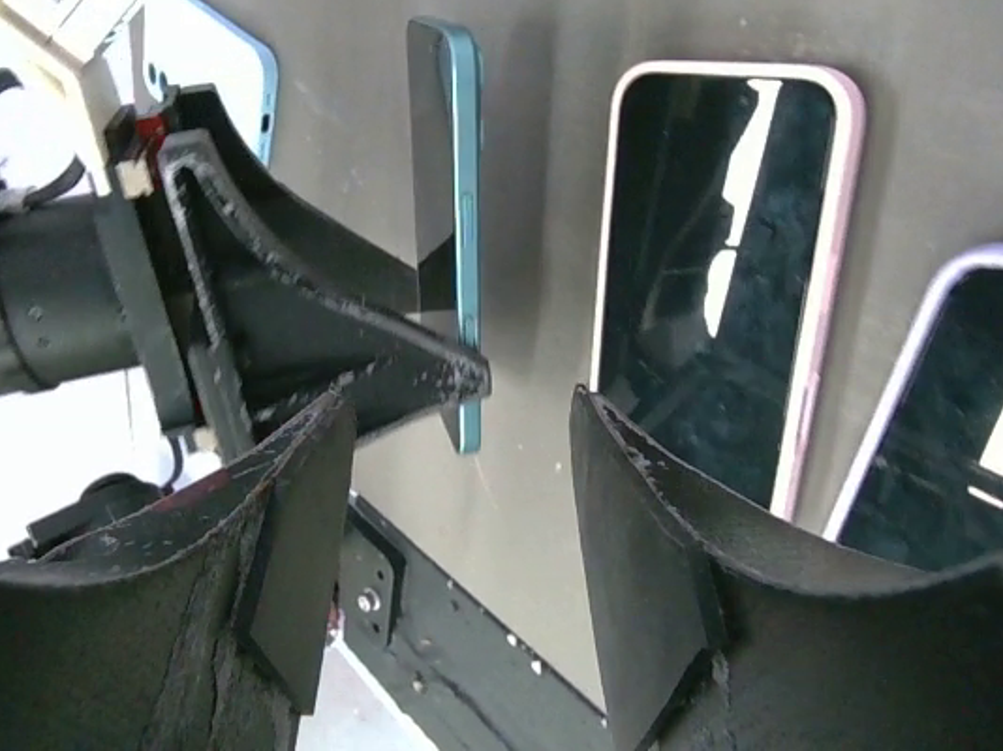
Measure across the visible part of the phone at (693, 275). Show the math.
Physical size ≈ 7.6 cm
Endpoints: (599, 260), (831, 297)
Size in pixels = √((831 - 599)² + (297 - 260)²) = 235 px
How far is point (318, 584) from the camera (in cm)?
11.2
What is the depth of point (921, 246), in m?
0.191
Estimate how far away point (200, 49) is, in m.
0.434
